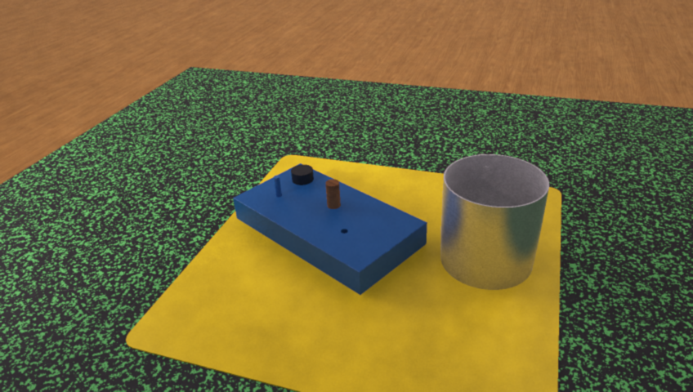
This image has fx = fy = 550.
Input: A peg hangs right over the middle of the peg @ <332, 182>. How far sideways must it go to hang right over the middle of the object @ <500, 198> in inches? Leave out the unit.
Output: 5
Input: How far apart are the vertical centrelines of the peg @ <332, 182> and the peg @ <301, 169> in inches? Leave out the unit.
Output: 2
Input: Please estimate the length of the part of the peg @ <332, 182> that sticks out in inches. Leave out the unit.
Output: 1
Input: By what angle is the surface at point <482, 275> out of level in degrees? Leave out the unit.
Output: 88
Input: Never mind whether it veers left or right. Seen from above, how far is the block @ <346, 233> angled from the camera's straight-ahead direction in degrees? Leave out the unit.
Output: 44
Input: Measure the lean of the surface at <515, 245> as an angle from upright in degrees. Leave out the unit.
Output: 1
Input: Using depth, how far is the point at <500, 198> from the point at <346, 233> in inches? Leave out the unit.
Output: 5
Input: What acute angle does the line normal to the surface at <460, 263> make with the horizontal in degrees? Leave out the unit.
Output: 2
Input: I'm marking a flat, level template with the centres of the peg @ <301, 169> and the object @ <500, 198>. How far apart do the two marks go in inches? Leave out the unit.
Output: 7
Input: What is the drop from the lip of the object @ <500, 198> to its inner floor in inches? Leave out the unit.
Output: 3
